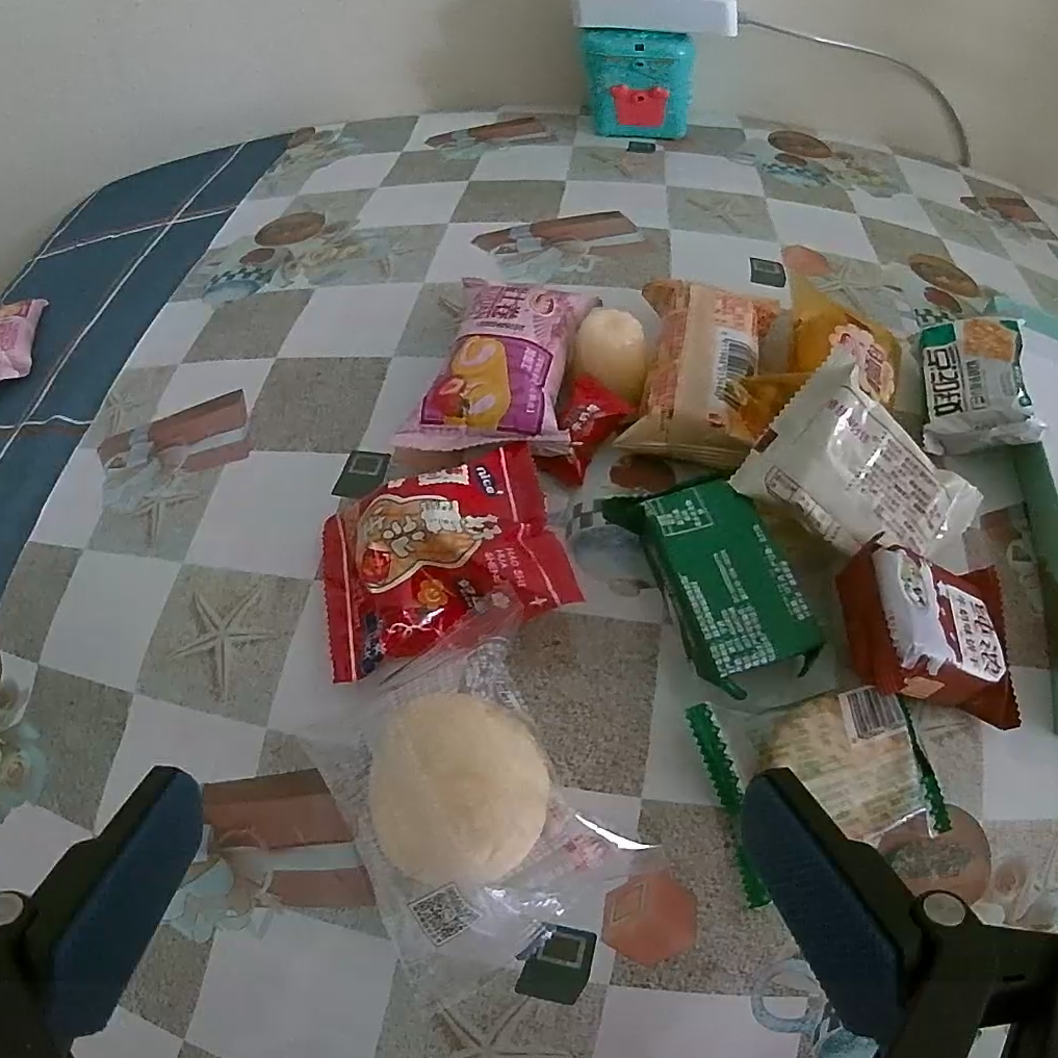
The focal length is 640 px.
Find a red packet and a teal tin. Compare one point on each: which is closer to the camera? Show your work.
Red packet: at (415, 553), depth: about 21.0 cm
Teal tin: at (640, 74), depth: about 32.6 cm
Depths: 21.0 < 32.6
Closer to the camera: red packet
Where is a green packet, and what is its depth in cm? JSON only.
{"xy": [739, 610], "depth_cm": 18.9}
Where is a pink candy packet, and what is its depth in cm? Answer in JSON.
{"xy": [496, 384], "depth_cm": 23.3}
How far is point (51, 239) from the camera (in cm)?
49.0
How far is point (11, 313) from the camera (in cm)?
36.4
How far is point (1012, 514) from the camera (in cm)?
20.9
